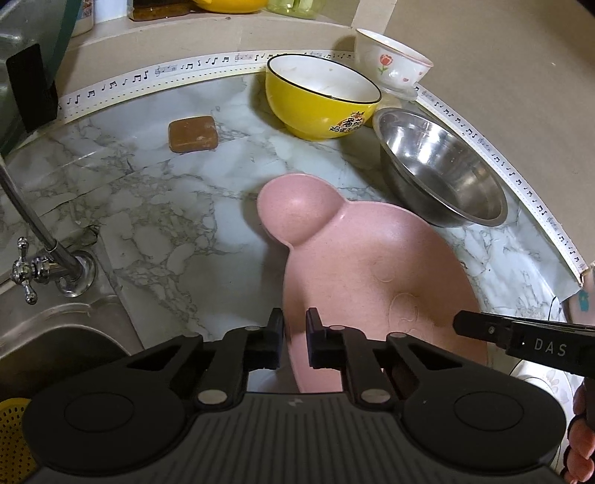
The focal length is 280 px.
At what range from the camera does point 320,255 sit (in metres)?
0.205

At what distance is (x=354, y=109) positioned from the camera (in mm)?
244

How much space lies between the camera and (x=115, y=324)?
171 mm

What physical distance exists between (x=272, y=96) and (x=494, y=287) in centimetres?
32.2

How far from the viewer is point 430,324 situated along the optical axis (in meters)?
0.200

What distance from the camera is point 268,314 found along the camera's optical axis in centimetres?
19.0

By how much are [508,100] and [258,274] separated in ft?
1.268

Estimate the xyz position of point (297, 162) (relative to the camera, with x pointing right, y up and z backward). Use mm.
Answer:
(2, 89, -282)

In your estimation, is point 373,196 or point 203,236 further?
point 373,196

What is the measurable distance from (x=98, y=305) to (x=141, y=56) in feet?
0.758

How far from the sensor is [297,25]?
0.873 ft

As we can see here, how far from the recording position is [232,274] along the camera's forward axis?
19.9 cm

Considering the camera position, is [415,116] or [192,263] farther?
[415,116]

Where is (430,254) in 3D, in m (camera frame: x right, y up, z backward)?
(0.113, -0.006, -0.216)

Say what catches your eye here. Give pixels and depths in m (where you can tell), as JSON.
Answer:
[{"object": "steel sink", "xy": [55, 343]}, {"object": "white flowered bowl", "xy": [390, 63], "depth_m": 0.269}, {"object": "brown soap bar", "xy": [193, 134], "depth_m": 0.254}, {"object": "faucet", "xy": [41, 257]}, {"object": "yellow bowl", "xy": [319, 101], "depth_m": 0.232}, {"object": "white plate", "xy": [546, 376]}]

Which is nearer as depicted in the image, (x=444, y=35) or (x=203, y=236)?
(x=203, y=236)

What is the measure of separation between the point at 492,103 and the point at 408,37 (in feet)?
0.545

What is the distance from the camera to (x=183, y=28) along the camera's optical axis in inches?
7.75
